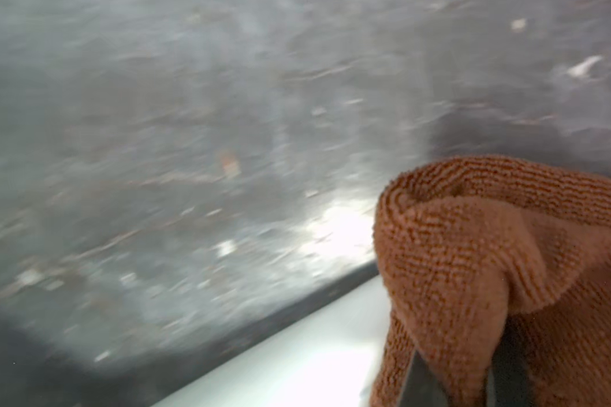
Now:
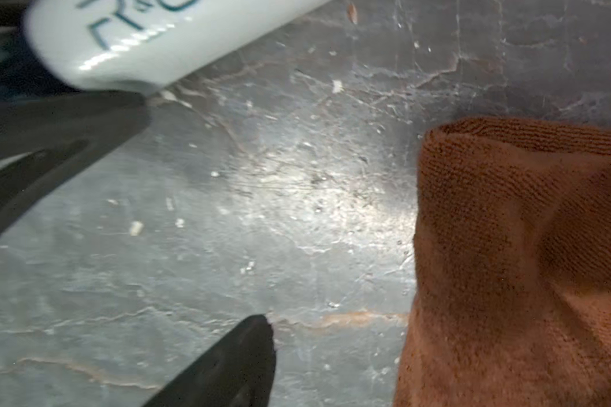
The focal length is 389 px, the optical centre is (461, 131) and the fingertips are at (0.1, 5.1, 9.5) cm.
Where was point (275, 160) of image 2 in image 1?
[171, 334]
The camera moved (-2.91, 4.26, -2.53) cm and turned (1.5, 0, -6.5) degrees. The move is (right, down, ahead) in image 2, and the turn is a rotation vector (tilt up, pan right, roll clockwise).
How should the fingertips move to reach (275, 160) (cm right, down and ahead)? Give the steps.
In image 1: (171, 334)
Lens distortion: small
With the camera's turn undone = (171, 334) rotated by (-1.5, 0, 6.5) degrees = (145, 312)
Disparity in y = 312 - 160 = 152 px
Pixels from centre = 312 - 131 = 181 px
Depth = (focal length * move down - pixels from centre * move ahead) / disparity = (389 * 4.26 - 181 * (-2.53)) / 152 = (1657.14 - (-457.93)) / 152 = 2115.07 / 152 = 13.9 cm
Right of the camera = (x - centre x) * depth / focal length = (275 - 461) * 13.9 / 389 = -6.6 cm
Down from the camera = (y - centre y) * depth / focal length = (160 - 131) * 13.9 / 389 = 1.0 cm
Offset = (right, down, depth) - fingertips = (-6.6, 1.0, 13.9) - (0.1, 5.1, 9.5) = (-6.7, -4.1, 4.4) cm
Between the fingers? no
